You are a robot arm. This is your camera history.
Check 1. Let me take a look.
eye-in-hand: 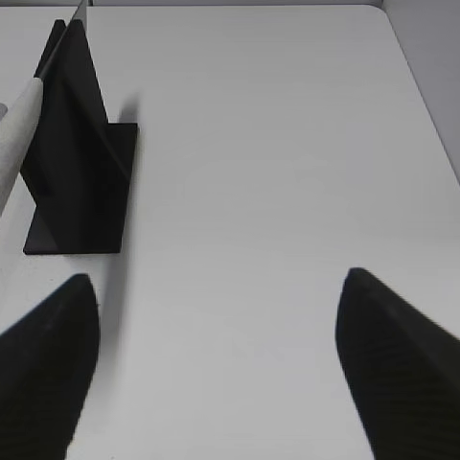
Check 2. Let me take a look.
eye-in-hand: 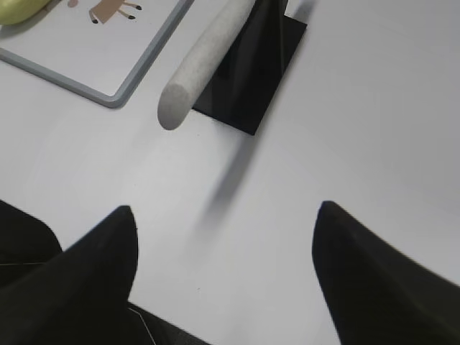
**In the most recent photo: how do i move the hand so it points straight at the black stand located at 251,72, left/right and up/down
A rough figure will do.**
Right by 0.03 m, then up by 0.01 m

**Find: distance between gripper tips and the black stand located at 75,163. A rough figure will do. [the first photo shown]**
0.27 m

